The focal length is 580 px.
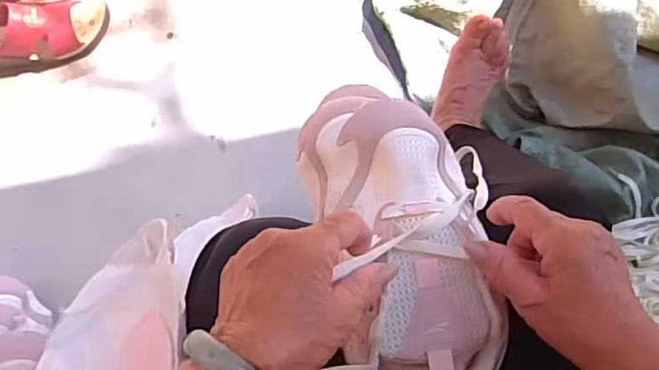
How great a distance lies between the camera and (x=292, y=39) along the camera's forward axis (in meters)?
0.898

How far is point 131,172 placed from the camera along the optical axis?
846 millimetres

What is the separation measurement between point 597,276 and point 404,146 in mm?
152

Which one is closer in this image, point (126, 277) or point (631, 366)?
point (631, 366)

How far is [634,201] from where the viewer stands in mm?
700

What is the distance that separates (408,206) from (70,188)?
62.5 centimetres

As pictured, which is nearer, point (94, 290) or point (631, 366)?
point (631, 366)

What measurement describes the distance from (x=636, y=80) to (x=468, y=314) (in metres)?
0.552

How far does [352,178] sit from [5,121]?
68.0 centimetres

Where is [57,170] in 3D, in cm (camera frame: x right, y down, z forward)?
(-37.2, -1.8, 86.7)

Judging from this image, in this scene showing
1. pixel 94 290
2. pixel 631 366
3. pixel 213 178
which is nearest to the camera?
pixel 631 366

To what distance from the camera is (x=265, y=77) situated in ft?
2.898

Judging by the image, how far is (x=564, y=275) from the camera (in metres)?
0.301

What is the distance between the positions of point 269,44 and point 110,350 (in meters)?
0.551

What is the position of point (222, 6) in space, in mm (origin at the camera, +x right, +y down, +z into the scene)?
(-158, -271, 925)

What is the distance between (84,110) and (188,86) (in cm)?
14.7

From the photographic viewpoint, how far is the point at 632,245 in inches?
27.48

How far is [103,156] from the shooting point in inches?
33.83

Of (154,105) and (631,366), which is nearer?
(631,366)

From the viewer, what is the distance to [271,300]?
28.8 cm

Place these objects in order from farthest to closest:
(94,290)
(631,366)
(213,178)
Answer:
(213,178), (94,290), (631,366)

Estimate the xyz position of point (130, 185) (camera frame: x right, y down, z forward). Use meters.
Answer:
(-0.269, 0.003, 0.844)

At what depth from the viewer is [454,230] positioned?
37.8 centimetres
